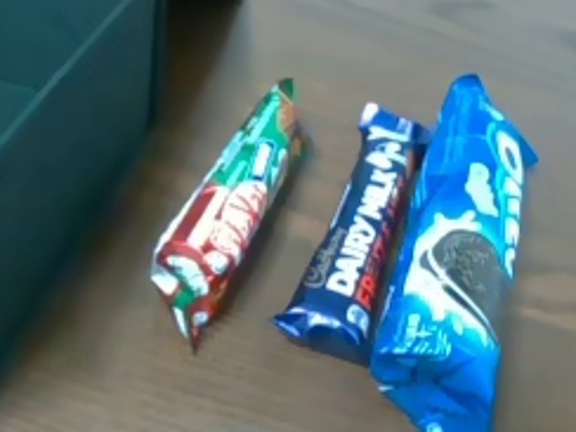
Which horizontal direction in the frame leads the green-and-red packet located at (x=211, y=232) to the Oreo packet located at (x=437, y=350)? Return JSON.
Answer:
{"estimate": "right"}
Is the green-and-red packet located at (x=211, y=232) wider than what fits between fingers that open to 1.6 inches? Return JSON.
Answer:
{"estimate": false}
is the green-and-red packet located at (x=211, y=232) down or up from the Oreo packet located at (x=437, y=350) in the frame
Return JSON.
Answer:
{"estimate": "up"}
